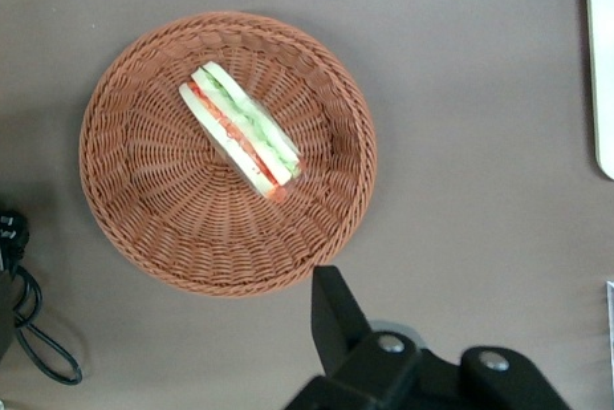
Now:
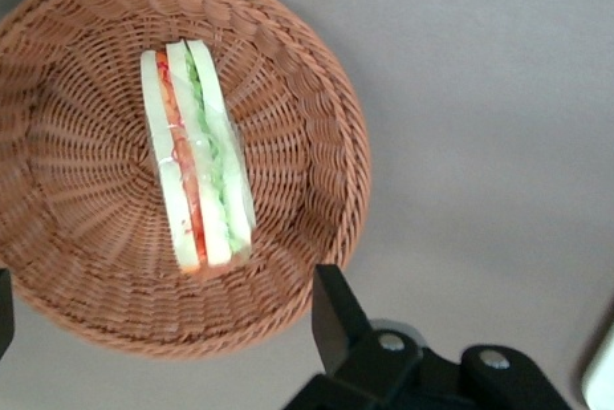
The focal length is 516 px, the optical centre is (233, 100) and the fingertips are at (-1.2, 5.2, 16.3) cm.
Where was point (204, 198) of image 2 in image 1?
[258, 150]
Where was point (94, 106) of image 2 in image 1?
[165, 139]
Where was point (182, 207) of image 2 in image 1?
[249, 162]
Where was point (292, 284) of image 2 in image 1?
[350, 188]
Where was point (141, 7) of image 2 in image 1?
[163, 61]
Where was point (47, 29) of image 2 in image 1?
[114, 104]
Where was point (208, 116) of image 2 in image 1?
[237, 102]
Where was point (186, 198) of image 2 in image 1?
[248, 155]
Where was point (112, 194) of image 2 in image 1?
[204, 192]
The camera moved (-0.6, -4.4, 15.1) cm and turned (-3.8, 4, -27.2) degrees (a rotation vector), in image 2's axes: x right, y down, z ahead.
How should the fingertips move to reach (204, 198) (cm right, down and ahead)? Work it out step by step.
Same point in image 1: (258, 150)
Lens distortion: small
Without the rotation = (258, 150) rotated by (3.8, -4, 27.2) degrees = (206, 114)
Shift in y = 114 - 198 = -84 px
Pixels from centre = 114 - 100 = 14 px
Depth = (focal length × move down - pixels from centre × move ahead) / shift = (516 × (-4.4) - 14 × 15.1) / (-84) = (-2270.4 - 211.4) / (-84) = -2481.8 / (-84) = 29.5 cm
Right of the camera = (x - centre x) × depth / focal length = (204 - 233) × 29.5 / 516 = -1.7 cm
Down from the camera = (y - centre y) × depth / focal length = (198 - 100) × 29.5 / 516 = 5.6 cm
Offset = (right, down, depth) - fingertips = (-1.7, 5.6, 29.5) - (-1.2, 5.2, 16.3) = (-0.5, 0.4, 13.2) cm
If I closed now, would that point be between the fingertips? no
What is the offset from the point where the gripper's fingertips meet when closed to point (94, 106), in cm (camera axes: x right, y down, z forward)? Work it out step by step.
Same point in image 1: (165, 139)
Lens distortion: small
Without the rotation = (165, 139) rotated by (3.8, -4, 27.2) degrees = (127, 62)
Shift in y = 62 - 106 = -44 px
Pixels from centre = 62 - 100 = -38 px
Depth = (focal length × move down - pixels from centre × move ahead) / shift = (516 × (-4.4) - (-38) × 15.1) / (-44) = (-2270.4 - (-573.8)) / (-44) = -1696.6 / (-44) = 38.6 cm
Right of the camera = (x - centre x) × depth / focal length = (94 - 233) × 38.6 / 516 = -10.4 cm
Down from the camera = (y - centre y) × depth / focal length = (106 - 100) × 38.6 / 516 = 0.4 cm
Offset = (right, down, depth) - fingertips = (-10.4, 0.4, 38.6) - (-1.2, 5.2, 16.3) = (-9.2, -4.8, 22.3) cm
If I closed now, would that point be between the fingertips? no
